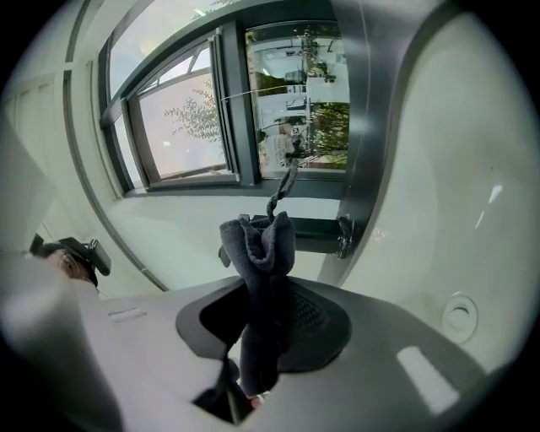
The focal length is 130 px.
Between the spot at pixel (299, 181) and the spot at pixel (164, 287), the more distant from the lens is the spot at pixel (164, 287).
Given the spot at pixel (248, 234) and the spot at pixel (315, 169), the farther one from the lens is the spot at pixel (315, 169).
Comparing the spot at pixel (212, 172) and the spot at pixel (313, 134), the more distant object is the spot at pixel (212, 172).
The depth at the spot at pixel (194, 193) is 0.595 m.
A string stretched from the spot at pixel (315, 169) to the spot at pixel (194, 193) would measure 0.615 m.
